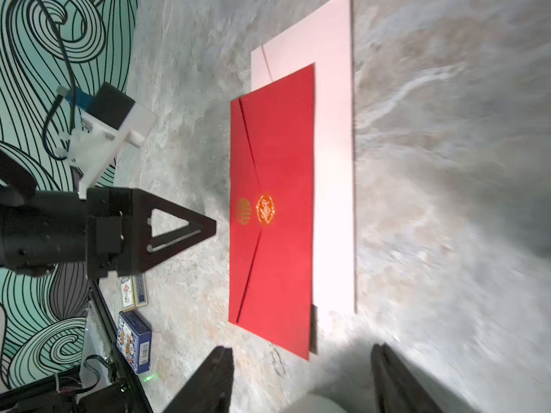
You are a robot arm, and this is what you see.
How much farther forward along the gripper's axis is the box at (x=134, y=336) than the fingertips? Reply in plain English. 205 millimeters from the fingertips.
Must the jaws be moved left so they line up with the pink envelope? No
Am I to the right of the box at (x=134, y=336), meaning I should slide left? Yes
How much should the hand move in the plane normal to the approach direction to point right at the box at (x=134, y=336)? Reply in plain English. It's 254 millimeters to the left and 243 millimeters down.
